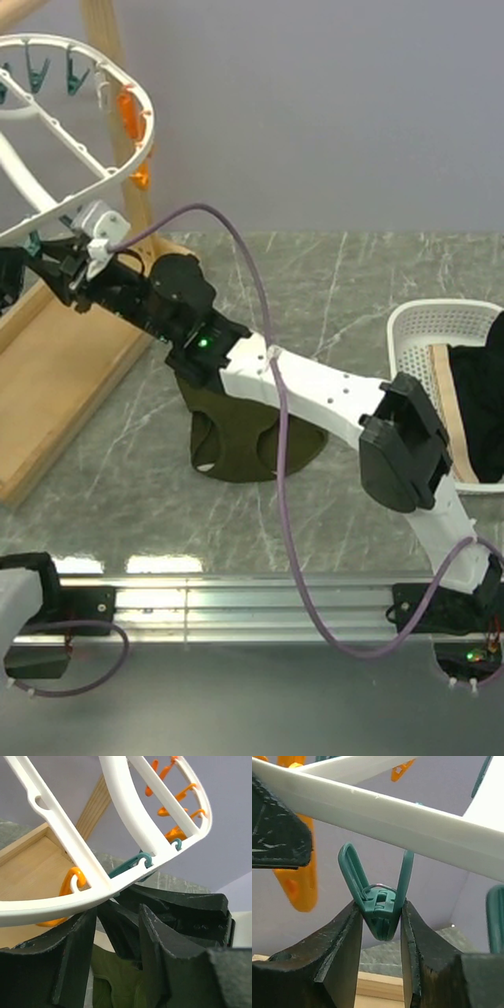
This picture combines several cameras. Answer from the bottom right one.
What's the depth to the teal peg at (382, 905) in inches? The depth is 5.0 inches.
